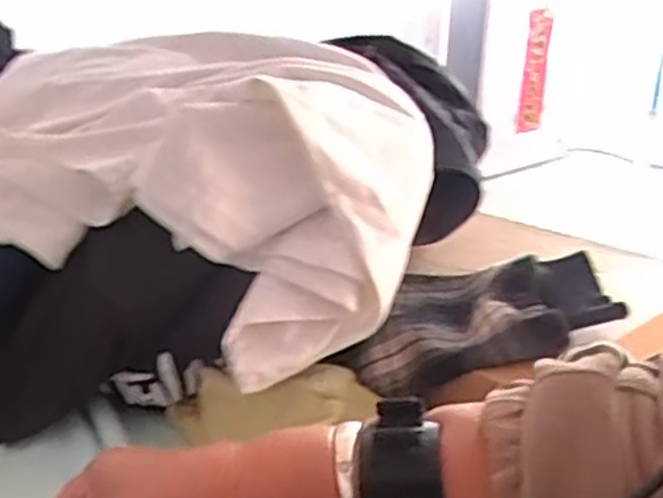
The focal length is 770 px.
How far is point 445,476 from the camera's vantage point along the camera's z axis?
32.2 cm

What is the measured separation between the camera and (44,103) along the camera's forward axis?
0.64 m

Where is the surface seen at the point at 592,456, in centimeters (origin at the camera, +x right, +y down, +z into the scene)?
(10.2, 8.1, 30.2)

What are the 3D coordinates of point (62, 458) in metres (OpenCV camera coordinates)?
(-0.194, 0.151, 0.552)

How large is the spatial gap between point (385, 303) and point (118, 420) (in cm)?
23.0

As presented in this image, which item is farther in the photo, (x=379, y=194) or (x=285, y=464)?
(x=379, y=194)

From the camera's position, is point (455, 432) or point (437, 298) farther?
point (437, 298)

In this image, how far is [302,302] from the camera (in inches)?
20.68

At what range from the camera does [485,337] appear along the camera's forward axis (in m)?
0.54

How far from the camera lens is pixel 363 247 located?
525 mm

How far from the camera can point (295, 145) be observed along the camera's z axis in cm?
51.9

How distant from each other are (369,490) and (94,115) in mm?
420

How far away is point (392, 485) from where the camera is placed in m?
0.33

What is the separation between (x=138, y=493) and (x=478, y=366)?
0.28 metres

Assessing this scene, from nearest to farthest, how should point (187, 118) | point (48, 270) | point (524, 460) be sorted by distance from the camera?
point (524, 460), point (187, 118), point (48, 270)

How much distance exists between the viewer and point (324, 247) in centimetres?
52.5

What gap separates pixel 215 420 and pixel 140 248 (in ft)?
0.47

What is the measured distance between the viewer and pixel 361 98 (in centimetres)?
57.3

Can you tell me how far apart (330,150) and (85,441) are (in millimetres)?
281

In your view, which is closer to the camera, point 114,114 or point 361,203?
point 361,203

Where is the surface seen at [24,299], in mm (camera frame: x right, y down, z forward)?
(-238, 40, 592)

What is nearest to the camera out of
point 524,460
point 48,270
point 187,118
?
point 524,460

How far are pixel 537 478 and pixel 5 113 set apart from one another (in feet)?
1.78
